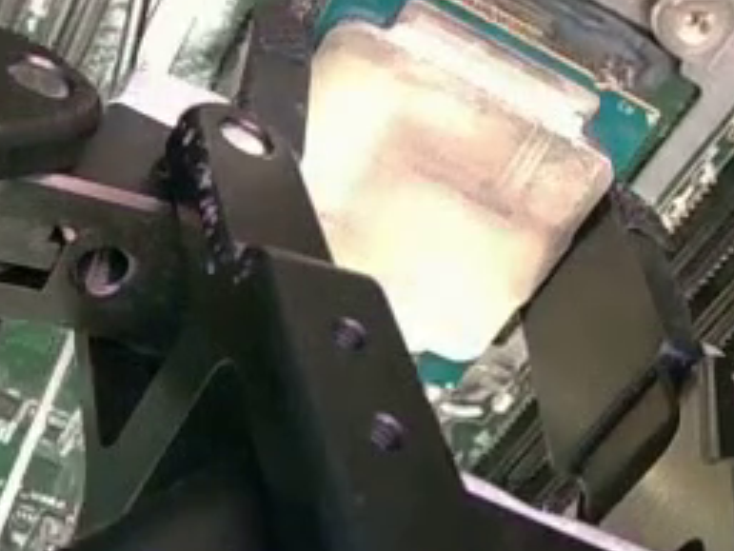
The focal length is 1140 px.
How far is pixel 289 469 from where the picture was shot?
0.247 ft

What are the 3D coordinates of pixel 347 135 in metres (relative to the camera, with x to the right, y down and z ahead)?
(-0.002, -0.017, 0.141)

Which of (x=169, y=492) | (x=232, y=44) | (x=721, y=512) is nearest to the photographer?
(x=169, y=492)

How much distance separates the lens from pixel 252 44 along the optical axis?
5.19 inches

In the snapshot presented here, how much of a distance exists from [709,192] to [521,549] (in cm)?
9.4

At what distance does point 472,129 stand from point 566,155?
0.01 metres

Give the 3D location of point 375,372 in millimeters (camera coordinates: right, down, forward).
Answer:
(1, 7, 84)

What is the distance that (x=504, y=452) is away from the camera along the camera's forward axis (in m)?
0.20

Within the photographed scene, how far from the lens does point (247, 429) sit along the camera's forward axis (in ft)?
0.29

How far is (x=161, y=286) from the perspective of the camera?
0.11 m

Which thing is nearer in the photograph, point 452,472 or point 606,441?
point 452,472

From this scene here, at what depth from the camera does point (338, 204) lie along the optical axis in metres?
0.15

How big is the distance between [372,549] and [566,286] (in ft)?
0.28

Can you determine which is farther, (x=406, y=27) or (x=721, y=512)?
(x=406, y=27)

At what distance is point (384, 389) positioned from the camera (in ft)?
0.27

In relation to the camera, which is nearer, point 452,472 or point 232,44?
point 452,472

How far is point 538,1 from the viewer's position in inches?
5.71

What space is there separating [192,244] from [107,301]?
0.01m

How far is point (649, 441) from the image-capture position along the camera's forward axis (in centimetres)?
12.0

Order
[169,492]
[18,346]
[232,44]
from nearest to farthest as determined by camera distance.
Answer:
[169,492]
[232,44]
[18,346]

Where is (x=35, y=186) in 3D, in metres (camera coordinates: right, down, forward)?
(-0.029, -0.008, 0.098)

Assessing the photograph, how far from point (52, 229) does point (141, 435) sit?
2.0 cm
